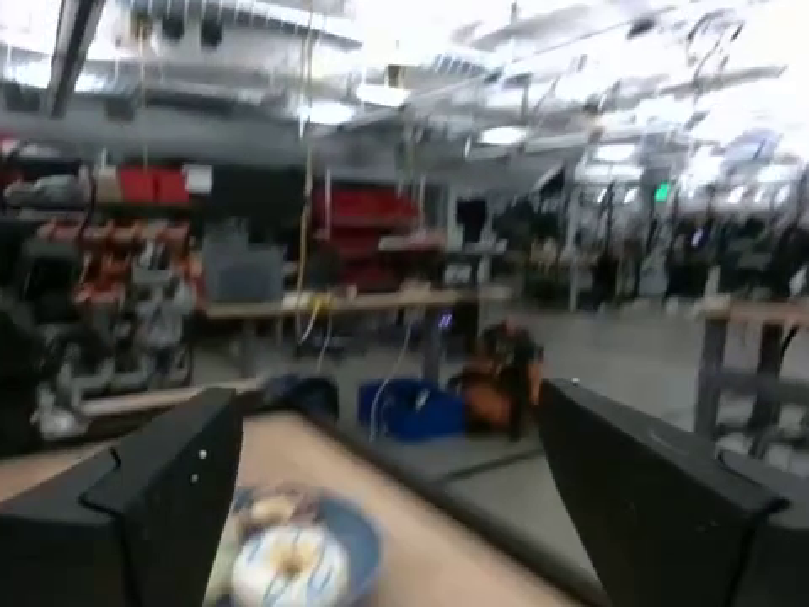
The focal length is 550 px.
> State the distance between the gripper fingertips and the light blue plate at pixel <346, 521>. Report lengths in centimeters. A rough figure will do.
39 cm in a straight line.
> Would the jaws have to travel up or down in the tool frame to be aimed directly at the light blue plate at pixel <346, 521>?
Move down.
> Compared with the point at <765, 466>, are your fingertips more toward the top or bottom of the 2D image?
The fingertips are closer to the top edge than the point at <765, 466>.
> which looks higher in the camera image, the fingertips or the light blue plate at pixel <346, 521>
In the camera image, the fingertips appear higher than the light blue plate at pixel <346, 521>.
